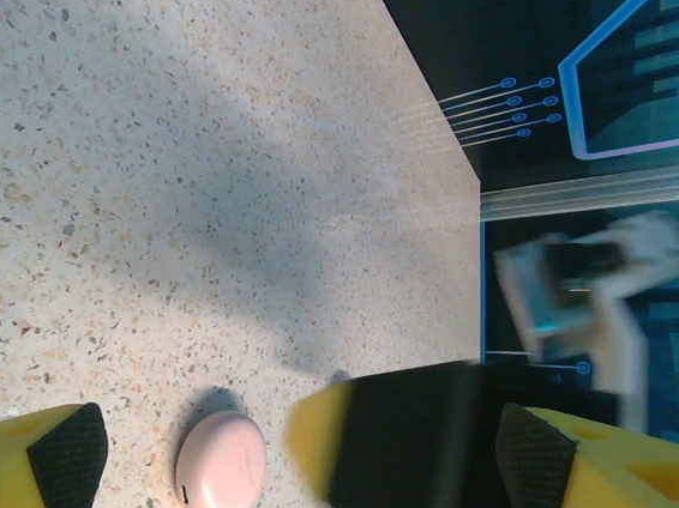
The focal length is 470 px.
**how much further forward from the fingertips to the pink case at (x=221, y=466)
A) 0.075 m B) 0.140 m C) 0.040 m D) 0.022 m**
A

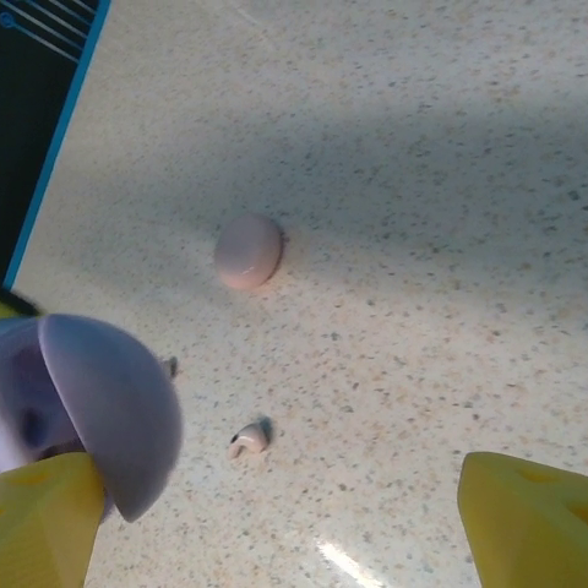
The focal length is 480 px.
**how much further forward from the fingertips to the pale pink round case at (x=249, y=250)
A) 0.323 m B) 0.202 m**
B

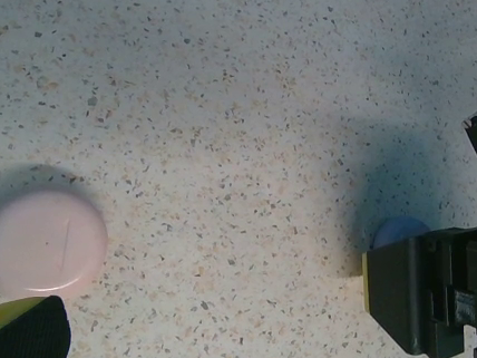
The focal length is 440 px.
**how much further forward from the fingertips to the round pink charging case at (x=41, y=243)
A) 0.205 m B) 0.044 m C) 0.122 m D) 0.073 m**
D

